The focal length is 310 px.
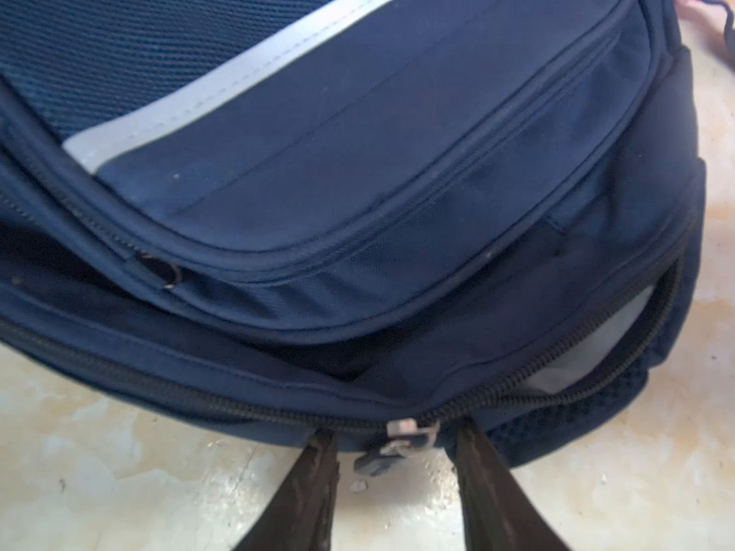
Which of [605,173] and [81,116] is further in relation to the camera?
[605,173]

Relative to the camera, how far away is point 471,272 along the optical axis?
0.119 metres

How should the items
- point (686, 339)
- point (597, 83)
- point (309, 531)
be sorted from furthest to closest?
point (686, 339) → point (597, 83) → point (309, 531)

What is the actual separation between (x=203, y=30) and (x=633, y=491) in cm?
23.7

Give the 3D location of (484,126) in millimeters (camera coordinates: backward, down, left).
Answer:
(-99, -46, -39)

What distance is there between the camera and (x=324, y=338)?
4.20 inches

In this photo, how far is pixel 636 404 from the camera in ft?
0.460

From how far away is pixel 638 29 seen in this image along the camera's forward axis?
147mm

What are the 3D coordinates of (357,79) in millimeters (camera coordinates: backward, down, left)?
(-96, -57, 3)

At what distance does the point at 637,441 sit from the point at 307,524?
15.7 cm

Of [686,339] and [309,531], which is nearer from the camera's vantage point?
[309,531]

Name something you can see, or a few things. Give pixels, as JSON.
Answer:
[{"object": "zipper slider", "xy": [409, 427]}, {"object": "zipper gapes", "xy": [618, 334]}]

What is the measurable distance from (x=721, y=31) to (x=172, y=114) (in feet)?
1.032

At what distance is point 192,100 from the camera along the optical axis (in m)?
0.087

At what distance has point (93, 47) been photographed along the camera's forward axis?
8.6 centimetres

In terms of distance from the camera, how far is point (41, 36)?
0.277ft

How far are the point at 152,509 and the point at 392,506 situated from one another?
0.319 ft

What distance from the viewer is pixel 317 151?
92 mm
